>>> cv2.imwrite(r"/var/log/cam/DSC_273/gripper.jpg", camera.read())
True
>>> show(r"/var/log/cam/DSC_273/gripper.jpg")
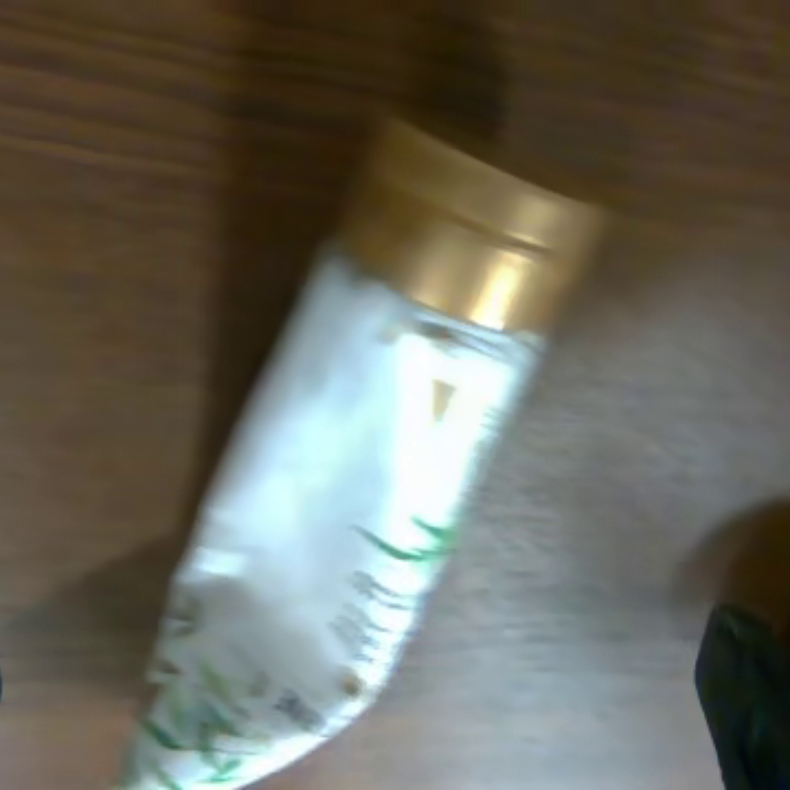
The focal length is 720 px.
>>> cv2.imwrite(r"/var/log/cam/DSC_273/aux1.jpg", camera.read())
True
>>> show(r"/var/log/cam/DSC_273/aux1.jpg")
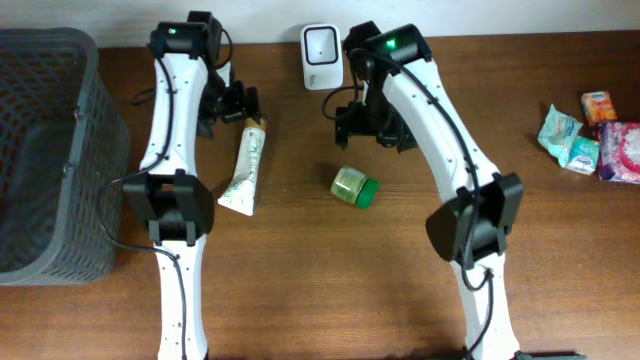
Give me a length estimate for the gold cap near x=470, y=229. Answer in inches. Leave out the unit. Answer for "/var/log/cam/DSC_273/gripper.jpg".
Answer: 1.7
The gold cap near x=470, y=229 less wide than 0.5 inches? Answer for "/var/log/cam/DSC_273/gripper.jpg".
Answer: No
